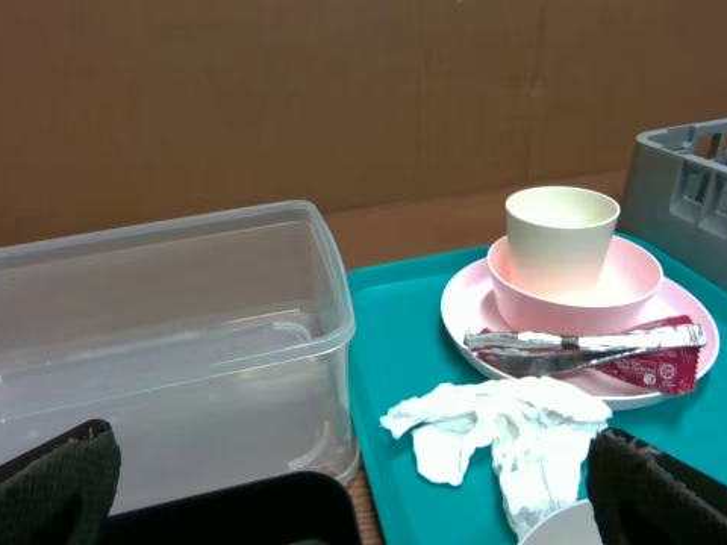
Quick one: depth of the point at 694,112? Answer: About 25.0 inches.
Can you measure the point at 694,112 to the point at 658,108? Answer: About 2.2 inches.
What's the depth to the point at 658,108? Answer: About 24.6 inches.
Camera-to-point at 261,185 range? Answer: About 23.4 inches.
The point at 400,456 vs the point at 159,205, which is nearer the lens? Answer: The point at 400,456.
